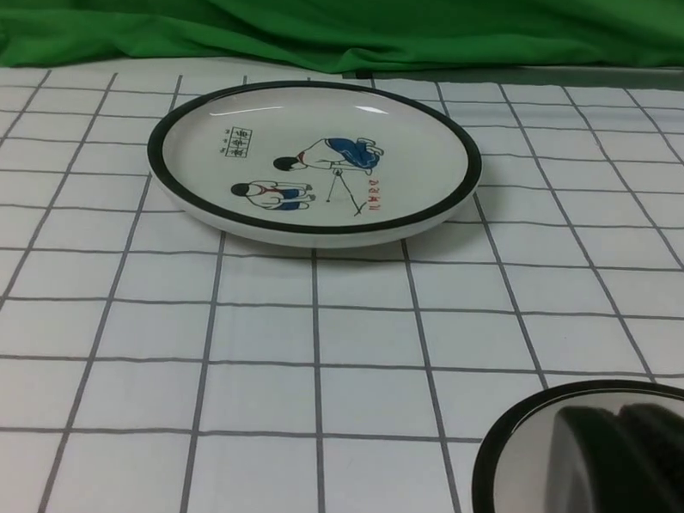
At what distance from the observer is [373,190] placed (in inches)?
17.44

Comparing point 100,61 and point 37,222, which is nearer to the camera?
point 37,222

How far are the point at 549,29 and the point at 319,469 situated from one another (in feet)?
1.53

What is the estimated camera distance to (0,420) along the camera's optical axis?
0.29 meters

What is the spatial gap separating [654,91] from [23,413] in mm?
509

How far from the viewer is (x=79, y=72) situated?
56.8 cm

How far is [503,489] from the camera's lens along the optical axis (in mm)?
223

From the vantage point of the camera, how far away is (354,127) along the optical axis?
0.51 meters

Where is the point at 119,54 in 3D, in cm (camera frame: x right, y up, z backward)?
(-17.2, 15.6, -59.5)

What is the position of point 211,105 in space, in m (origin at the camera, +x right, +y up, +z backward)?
(-0.083, 0.096, -0.491)

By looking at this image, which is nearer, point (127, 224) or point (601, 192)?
point (127, 224)

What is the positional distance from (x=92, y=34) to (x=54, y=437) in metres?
0.38

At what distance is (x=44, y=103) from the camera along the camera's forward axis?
521 millimetres

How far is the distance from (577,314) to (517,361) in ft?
0.16

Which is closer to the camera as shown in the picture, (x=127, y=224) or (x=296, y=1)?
(x=127, y=224)

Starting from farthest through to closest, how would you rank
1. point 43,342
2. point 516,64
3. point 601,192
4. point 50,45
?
point 516,64, point 50,45, point 601,192, point 43,342

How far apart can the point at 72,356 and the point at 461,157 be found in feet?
0.80

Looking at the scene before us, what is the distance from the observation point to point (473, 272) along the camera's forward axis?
0.39 meters

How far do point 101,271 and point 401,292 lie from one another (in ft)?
0.48

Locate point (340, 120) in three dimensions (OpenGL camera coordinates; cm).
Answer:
(-0.1, 8.9, -51.0)

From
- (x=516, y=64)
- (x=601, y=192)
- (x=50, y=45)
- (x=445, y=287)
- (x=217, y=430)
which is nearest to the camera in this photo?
(x=217, y=430)

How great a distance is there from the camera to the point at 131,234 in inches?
15.75

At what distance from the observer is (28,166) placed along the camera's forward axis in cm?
45.2
